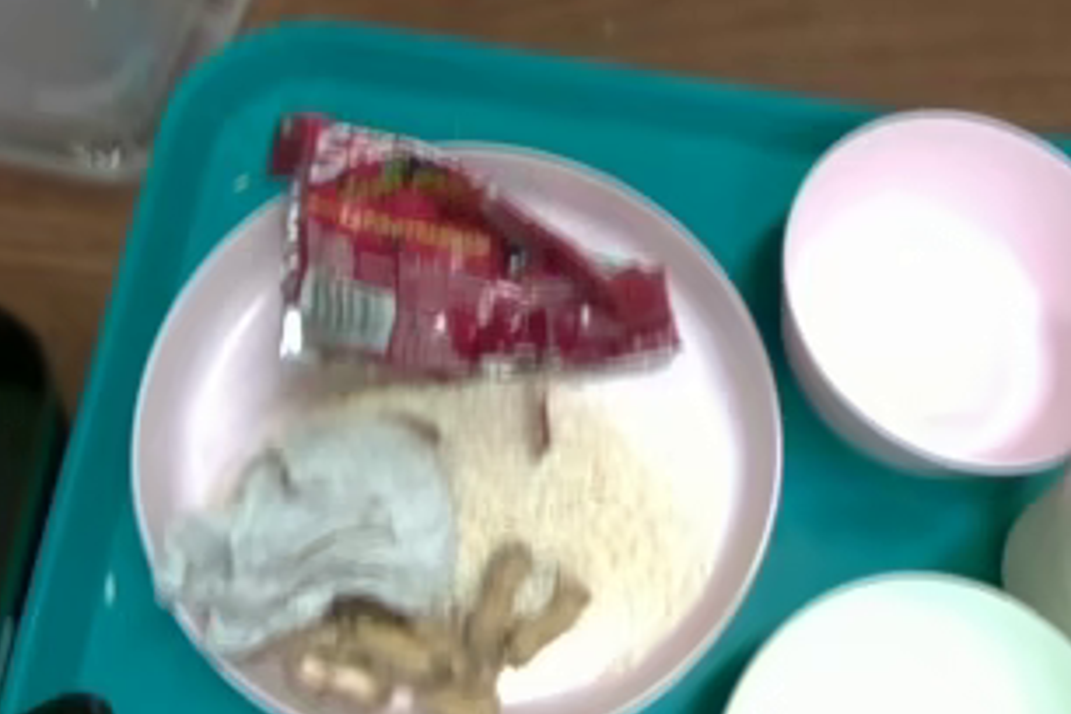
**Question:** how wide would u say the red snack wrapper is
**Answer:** 5.9 centimeters

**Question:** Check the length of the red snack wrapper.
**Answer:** 10.9 centimeters

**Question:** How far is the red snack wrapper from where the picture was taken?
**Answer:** 34.7 centimeters

